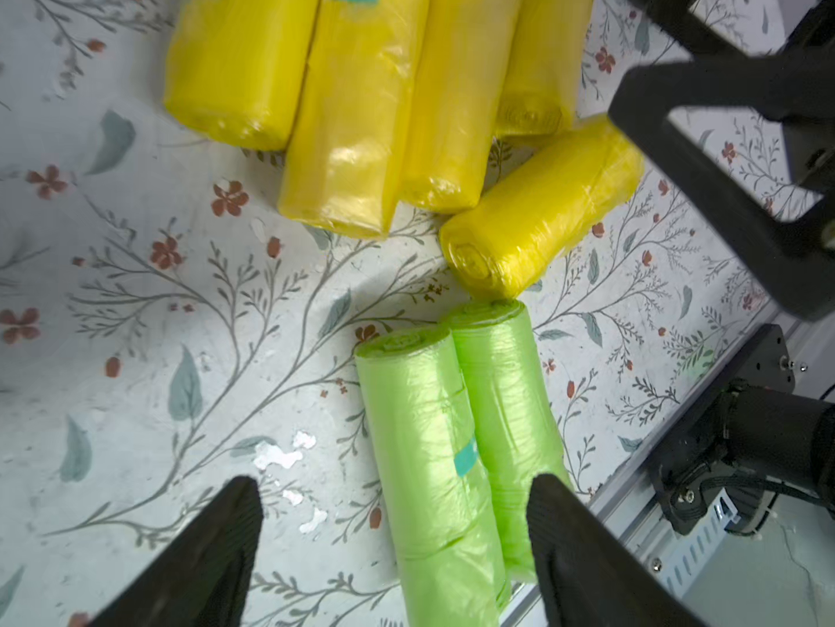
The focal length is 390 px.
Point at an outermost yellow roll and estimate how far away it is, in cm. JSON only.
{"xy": [247, 15], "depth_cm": 14.9}
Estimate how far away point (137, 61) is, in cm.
17.0
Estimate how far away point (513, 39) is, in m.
0.21
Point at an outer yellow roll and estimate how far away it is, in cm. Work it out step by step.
Location: (533, 216)
Opposite edges: (515, 171), (572, 245)
Size in the image = sqrt((572 - 515)**2 + (245 - 171)**2) = 93 px
Actual size ~ 4.8 cm
Depth = focal length * actual size / size in the image = 390 * 4.8 / 93 = 20.1 cm
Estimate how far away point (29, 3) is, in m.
0.16
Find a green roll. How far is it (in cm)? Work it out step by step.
Location: (413, 386)
Opposite edges: (383, 491), (484, 470)
Size in the image = sqrt((484 - 383)**2 + (491 - 470)**2) = 103 px
Actual size ~ 4.8 cm
Depth = focal length * actual size / size in the image = 390 * 4.8 / 103 = 18.2 cm
